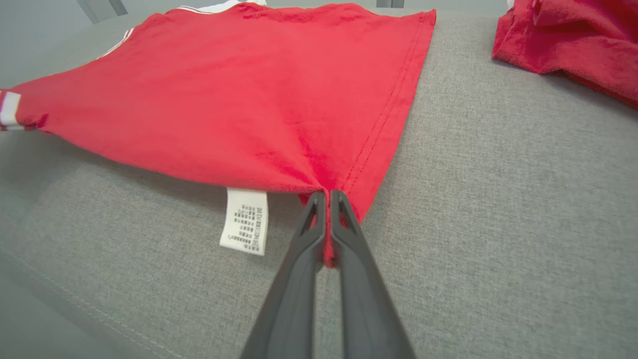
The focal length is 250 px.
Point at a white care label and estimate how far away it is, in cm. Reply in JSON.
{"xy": [244, 222], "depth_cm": 12.1}
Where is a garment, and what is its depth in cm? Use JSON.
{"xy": [259, 99], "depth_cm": 21.3}
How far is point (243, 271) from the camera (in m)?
0.143
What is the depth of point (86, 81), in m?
0.277
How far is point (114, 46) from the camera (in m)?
0.367
